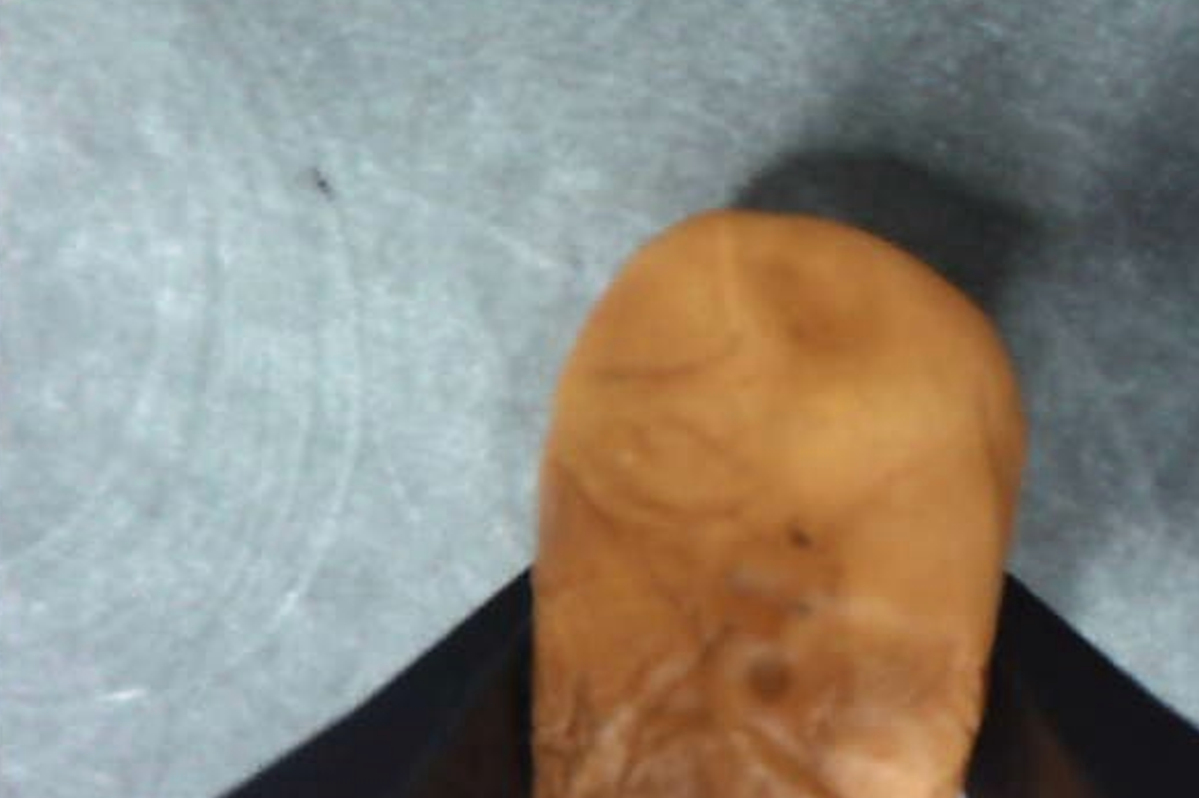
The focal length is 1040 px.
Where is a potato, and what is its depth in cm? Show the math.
Location: (771, 523)
Edges: (538, 549), (1006, 559)
Span in the image = sqrt((1006 - 538)**2 + (559 - 549)**2) = 468 px
Physical span ~ 4.2 cm
Distance = focal length * physical span / span in the image = 1040 * 4.2 / 468 = 9.3 cm
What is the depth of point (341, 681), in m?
0.17
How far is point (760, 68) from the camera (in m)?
0.13
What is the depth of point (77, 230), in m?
0.16
